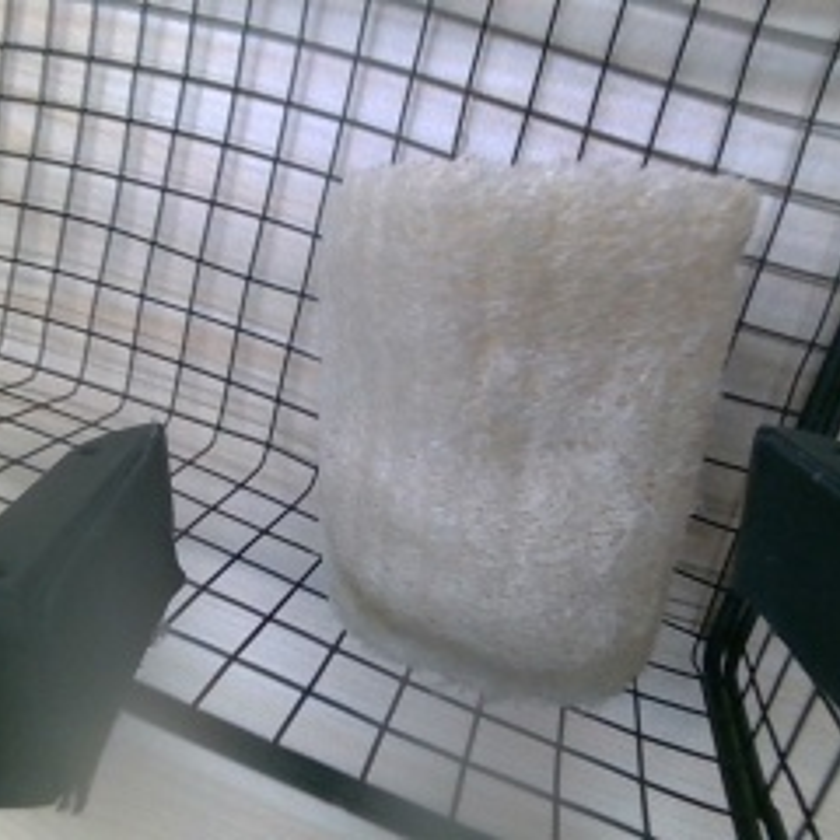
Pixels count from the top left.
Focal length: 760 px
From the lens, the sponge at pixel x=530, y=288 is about 9 cm away.
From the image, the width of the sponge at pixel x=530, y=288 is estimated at 5 cm.
